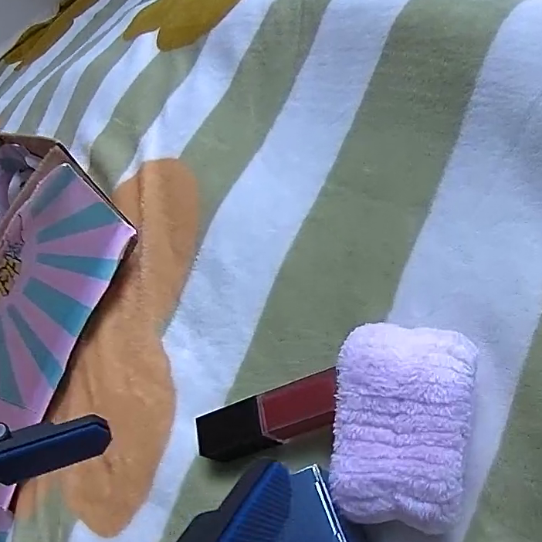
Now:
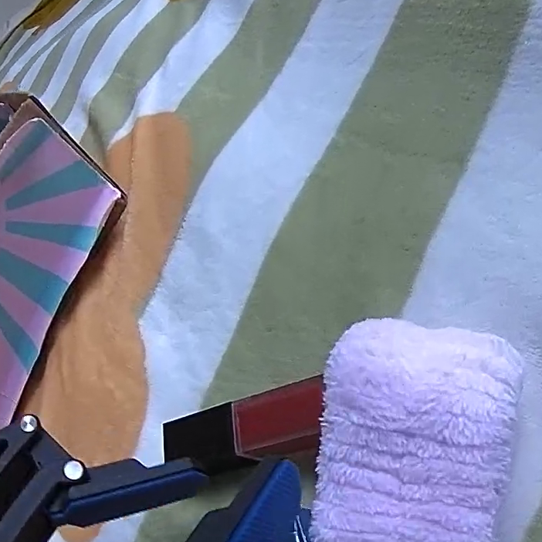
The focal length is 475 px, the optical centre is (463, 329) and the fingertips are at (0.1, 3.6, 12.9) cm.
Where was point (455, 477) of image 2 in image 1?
[433, 426]
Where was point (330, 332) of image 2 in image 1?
[332, 337]
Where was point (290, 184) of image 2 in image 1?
[290, 224]
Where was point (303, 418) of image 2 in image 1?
[320, 400]
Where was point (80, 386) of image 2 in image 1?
[109, 396]
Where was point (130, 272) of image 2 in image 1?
[149, 298]
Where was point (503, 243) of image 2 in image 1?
[458, 267]
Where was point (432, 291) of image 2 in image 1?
[407, 306]
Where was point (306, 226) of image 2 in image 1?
[306, 258]
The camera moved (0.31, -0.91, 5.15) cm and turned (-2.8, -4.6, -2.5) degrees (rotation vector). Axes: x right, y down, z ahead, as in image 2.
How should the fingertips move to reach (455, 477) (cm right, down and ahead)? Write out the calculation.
Match in image 1: (433, 426)
Lens distortion: small
Without the rotation = (433, 426) rotated by (2.8, 4.6, 2.5) degrees = (468, 401)
Parallax in y = 401 - 477 = -76 px
Pixels from centre = 401 - 329 = 72 px
Depth = (focal length * move down - pixels from centre * move ahead) / parallax = (475 * (-0.91) - 72 * 5.15) / (-76) = (-432.25 - 370.8) / (-76) = -803.05 / (-76) = 10.6 cm
Right of the camera = (x - centre x) * depth / focal length = (455 - 463) * 10.6 / 475 = -0.2 cm
Down from the camera = (y - centre y) * depth / focal length = (477 - 329) * 10.6 / 475 = 3.3 cm
From the fingertips = (right, down, depth) - fingertips = (-0.2, 3.3, 10.6) - (0.1, 3.6, 12.9) = (-0.3, -0.3, -2.3) cm
Between the fingers? yes
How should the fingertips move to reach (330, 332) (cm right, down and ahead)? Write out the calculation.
Match in image 1: (332, 337)
Lens distortion: small
Without the rotation = (332, 337) rotated by (2.8, 4.6, 2.5) degrees = (372, 309)
Parallax in x = 372 - 330 = 42 px
Pixels from centre = 372 - 463 = -91 px
Depth = (focal length * move right - pixels from centre * move ahead) / parallax = (475 * 0.31 - (-91) * 5.15) / 42 = (147.25 - (-468.65)) / 42 = 615.9 / 42 = 14.7 cm
Right of the camera = (x - centre x) * depth / focal length = (330 - 463) * 14.7 / 475 = -4.1 cm
Down from the camera = (y - centre y) * depth / focal length = (332 - 329) * 14.7 / 475 = 0.1 cm
From the fingertips = (right, down, depth) - fingertips = (-4.1, 0.1, 14.7) - (0.1, 3.6, 12.9) = (-4.2, -3.5, 1.8) cm
Between the fingers? no
